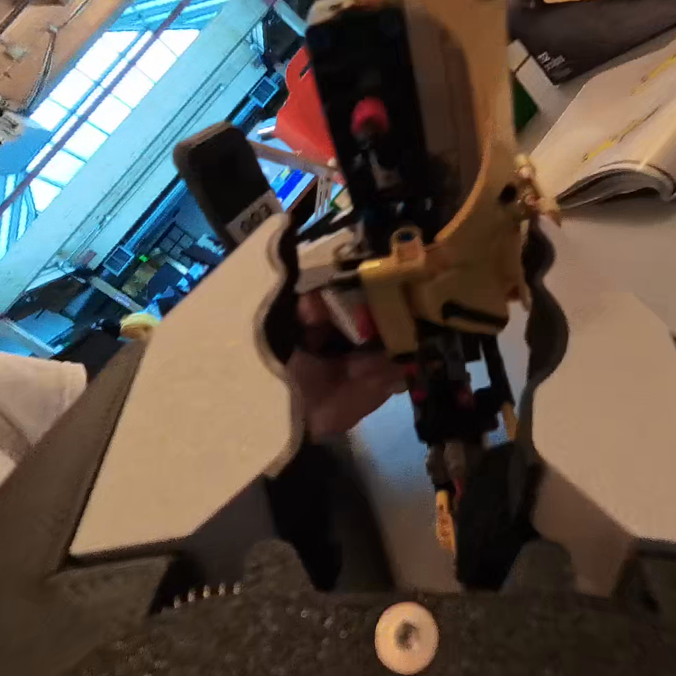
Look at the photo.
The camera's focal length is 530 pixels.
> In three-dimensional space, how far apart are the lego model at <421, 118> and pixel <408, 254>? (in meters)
0.032
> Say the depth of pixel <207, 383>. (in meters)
0.088
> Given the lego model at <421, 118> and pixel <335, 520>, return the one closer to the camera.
lego model at <421, 118>
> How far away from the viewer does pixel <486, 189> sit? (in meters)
0.116
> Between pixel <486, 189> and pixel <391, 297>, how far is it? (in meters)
0.037
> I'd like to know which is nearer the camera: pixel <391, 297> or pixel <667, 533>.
pixel <667, 533>
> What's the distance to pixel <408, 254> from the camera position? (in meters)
0.126
